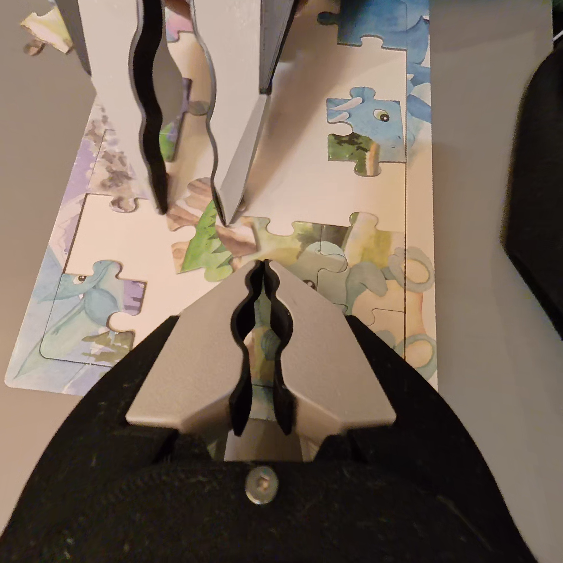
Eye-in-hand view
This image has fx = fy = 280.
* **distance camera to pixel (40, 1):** 20.7 cm
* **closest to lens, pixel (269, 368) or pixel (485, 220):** pixel (269, 368)
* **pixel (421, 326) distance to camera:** 15.3 cm
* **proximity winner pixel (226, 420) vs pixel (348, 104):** pixel (226, 420)
